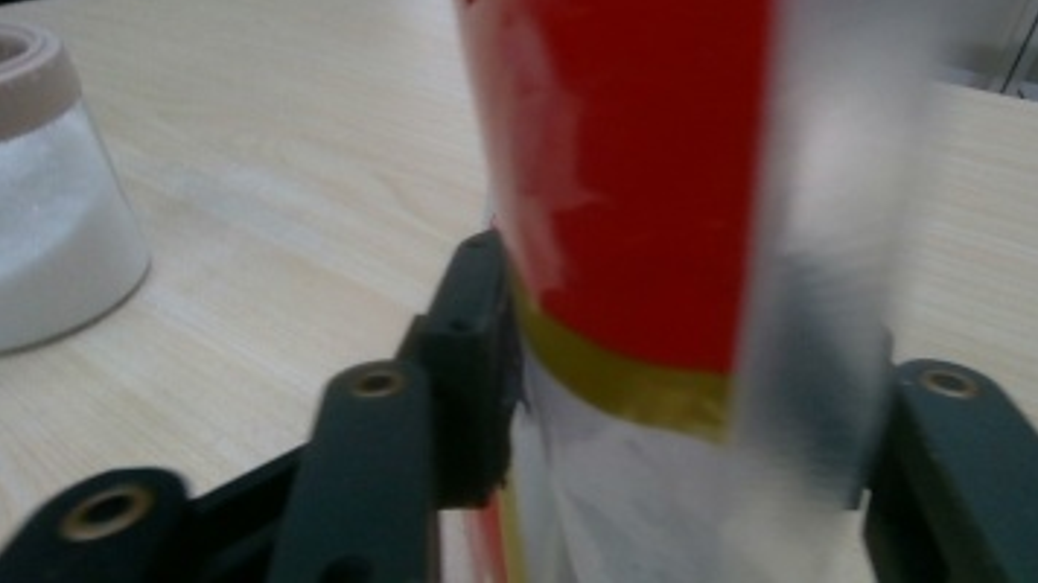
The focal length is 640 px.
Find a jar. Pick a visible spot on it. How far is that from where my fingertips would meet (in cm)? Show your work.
Where the fingertips would meet: at (614, 282), depth ≈ 11.2 cm
Jar: at (18, 220), depth ≈ 20.0 cm
Forward = object depth - fingertip depth = 20.0 - 11.2 = 8.8 cm
Right of the fingertips ≈ -18.3 cm
Down from the fingertips ≈ -1.3 cm
Total distance = √(forward² + right² + down²) = √(8.8² + (-18.3)² + (-1.3)²) = 20.3 cm
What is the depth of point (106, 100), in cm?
38.8
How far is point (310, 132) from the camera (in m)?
0.36
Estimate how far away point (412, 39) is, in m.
0.49
